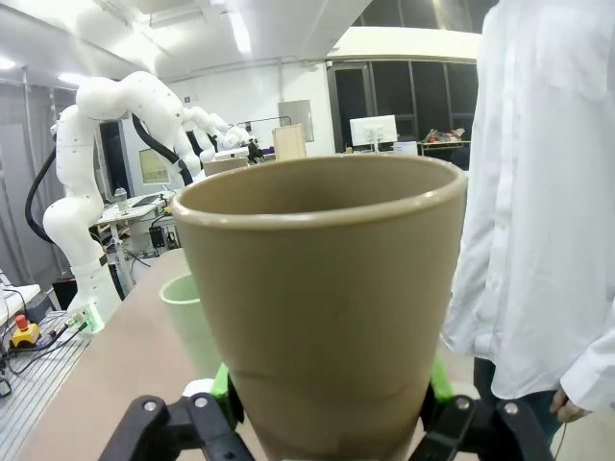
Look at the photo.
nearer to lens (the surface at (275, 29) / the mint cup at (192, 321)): the mint cup at (192, 321)
